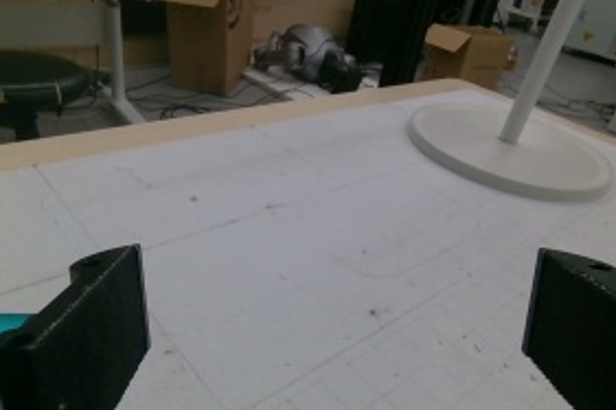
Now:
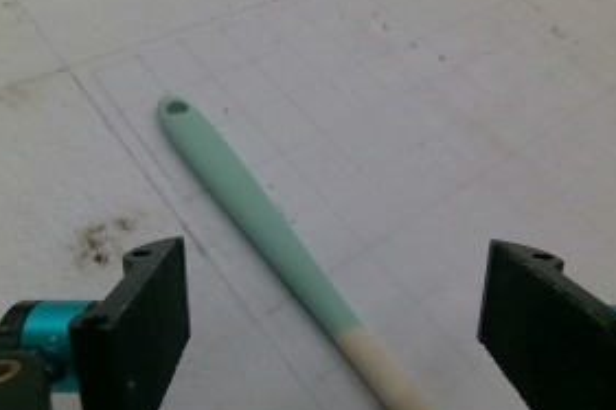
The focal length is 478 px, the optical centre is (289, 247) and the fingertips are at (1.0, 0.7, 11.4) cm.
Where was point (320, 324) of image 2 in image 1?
out of view
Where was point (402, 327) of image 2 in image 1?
out of view
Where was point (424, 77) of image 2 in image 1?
[527, 401]
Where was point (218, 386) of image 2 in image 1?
out of view
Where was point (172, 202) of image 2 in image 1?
out of view
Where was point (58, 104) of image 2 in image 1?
out of view
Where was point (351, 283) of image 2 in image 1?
out of view
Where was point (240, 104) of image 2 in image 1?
out of view
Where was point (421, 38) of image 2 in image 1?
[509, 357]
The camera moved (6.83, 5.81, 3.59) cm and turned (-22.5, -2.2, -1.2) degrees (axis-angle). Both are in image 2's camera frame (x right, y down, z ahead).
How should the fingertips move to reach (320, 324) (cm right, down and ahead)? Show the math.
Same point in image 1: out of view, so can't triangulate
Estimated depth ≈ 14.2 cm
Right of the camera = (x − centre x) × depth ÷ focal length = (320 − 289) × 14.2 ÷ 478 = 0.9 cm
Down from the camera = (y − centre y) × depth ÷ focal length = (324 − 247) × 14.2 ÷ 478 = 2.3 cm
Offset = (right, down, depth) − fingertips = (0.9, 2.3, 14.2) − (1.0, 0.7, 11.4) = (-0.1, 1.6, 2.8) cm
Is that point where the fingertips would close? no
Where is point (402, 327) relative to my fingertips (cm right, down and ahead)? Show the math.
Same point in image 1: out of view, so can't triangulate
Estimated depth ≈ 14.5 cm
Right of the camera = (x − centre x) × depth ÷ focal length = (402 − 289) × 14.5 ÷ 478 = 3.4 cm
Down from the camera = (y − centre y) × depth ÷ focal length = (327 − 247) × 14.5 ÷ 478 = 2.4 cm
Offset = (right, down, depth) − fingertips = (3.4, 2.4, 14.5) − (1.0, 0.7, 11.4) = (2.4, 1.7, 3.1) cm
Is that point where the fingertips would close? no
